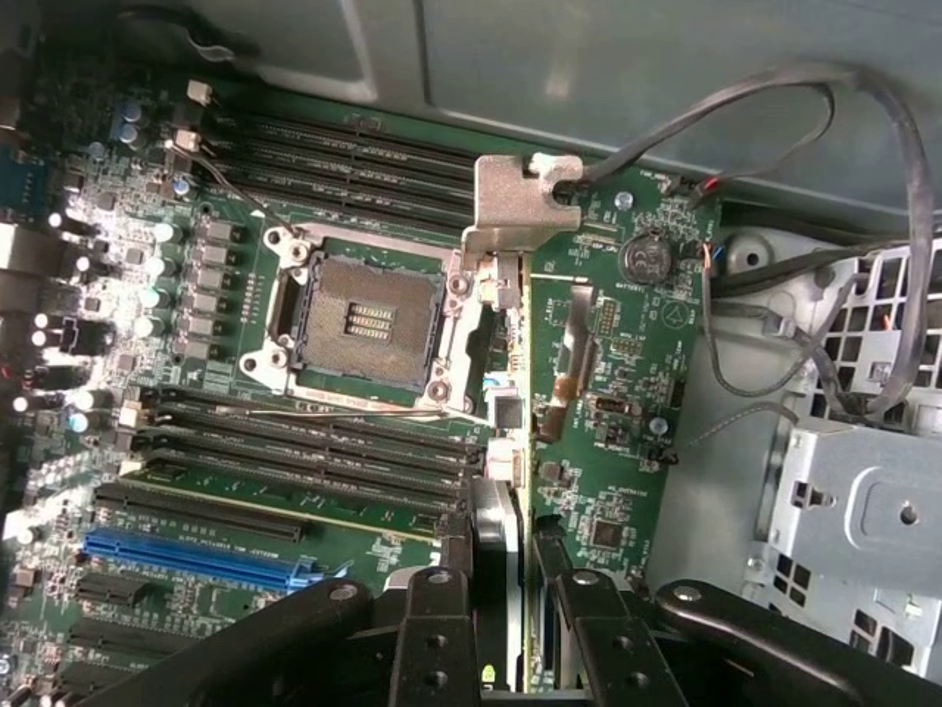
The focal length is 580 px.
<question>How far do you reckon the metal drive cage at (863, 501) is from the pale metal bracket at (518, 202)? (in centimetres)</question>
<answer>Around 14.5 cm, point to point.</answer>
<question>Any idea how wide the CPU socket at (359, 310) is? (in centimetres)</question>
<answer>I'd put it at 8.7 cm.</answer>
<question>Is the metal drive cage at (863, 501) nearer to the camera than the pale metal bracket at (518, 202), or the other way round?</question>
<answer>The pale metal bracket is closest.</answer>
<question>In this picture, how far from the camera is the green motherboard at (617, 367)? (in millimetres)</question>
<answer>257 mm, roughly.</answer>
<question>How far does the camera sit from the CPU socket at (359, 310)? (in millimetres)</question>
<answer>That's 251 mm.</answer>
